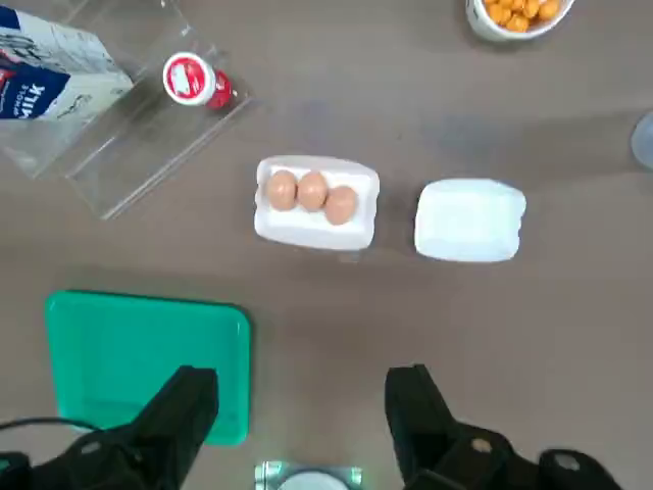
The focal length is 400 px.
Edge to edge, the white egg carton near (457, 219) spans 14.6cm.
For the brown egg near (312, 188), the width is 4.0cm.
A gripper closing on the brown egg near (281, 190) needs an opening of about 4.3cm.
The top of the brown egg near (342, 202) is 3.9cm above the table.
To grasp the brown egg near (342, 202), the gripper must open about 4.1cm.
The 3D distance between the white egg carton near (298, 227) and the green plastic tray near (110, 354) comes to 40.8cm.
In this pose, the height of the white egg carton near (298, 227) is 2.7cm.
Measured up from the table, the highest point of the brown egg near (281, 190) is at 4.1cm.
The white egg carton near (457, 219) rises 3.6cm from the table.
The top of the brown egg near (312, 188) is 4.1cm above the table.
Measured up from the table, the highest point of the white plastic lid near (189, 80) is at 11.5cm.
